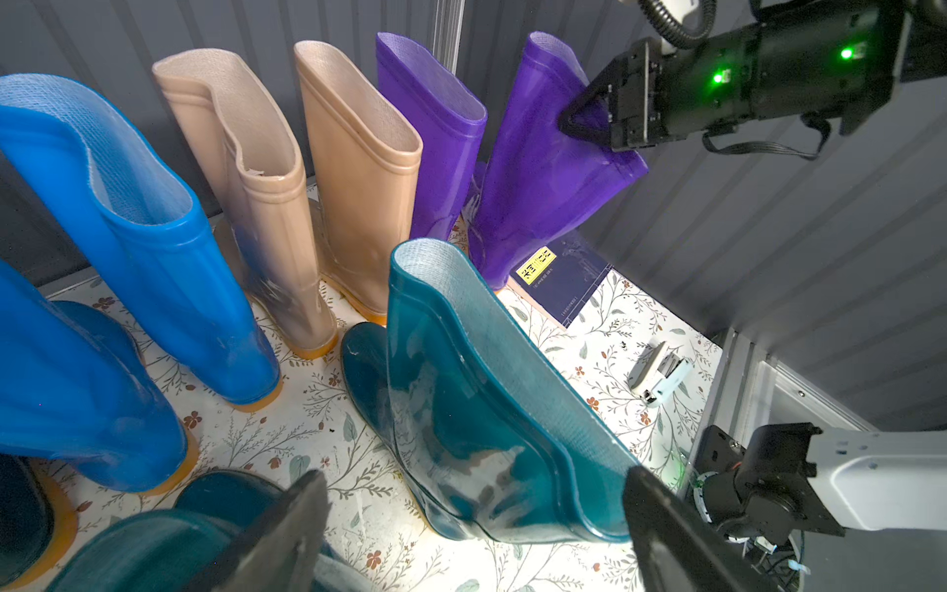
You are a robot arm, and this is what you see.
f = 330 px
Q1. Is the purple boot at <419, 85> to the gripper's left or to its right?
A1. Left.

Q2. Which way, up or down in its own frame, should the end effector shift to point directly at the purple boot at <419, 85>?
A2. Up.

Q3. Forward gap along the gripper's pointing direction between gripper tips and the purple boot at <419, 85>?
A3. 28.8 cm.

